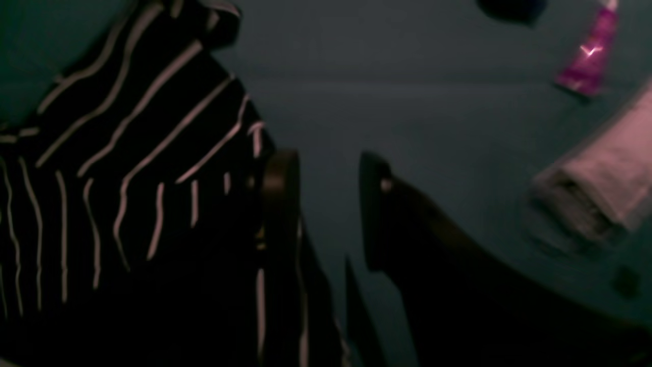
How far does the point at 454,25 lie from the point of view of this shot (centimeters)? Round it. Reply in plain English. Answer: Looking through the camera, the point at 454,25 is about 20 cm away.
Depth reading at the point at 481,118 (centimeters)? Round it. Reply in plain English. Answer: The point at 481,118 appears at a camera distance of 19 cm.
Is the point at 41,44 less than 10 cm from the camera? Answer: no
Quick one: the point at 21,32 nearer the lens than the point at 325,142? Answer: no
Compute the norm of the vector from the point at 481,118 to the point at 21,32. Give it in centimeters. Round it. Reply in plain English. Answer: The direct distance between the point at 481,118 and the point at 21,32 works out to 38 cm.
